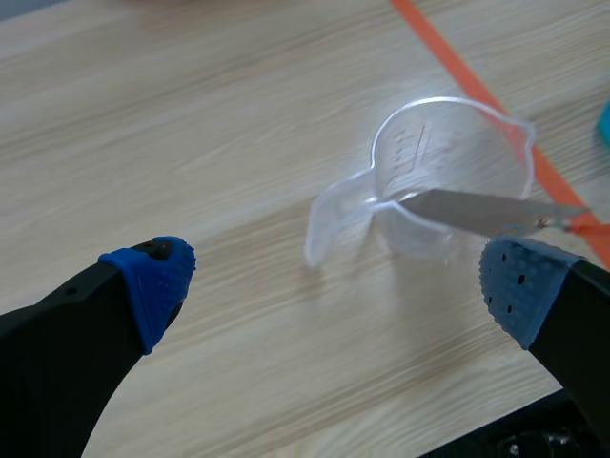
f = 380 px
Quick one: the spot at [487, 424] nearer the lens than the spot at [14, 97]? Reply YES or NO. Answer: YES
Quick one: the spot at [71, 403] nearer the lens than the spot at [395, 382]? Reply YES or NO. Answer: YES
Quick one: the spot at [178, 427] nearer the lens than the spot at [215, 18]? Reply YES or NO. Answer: YES
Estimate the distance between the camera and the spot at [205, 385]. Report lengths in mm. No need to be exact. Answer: Around 264 mm.
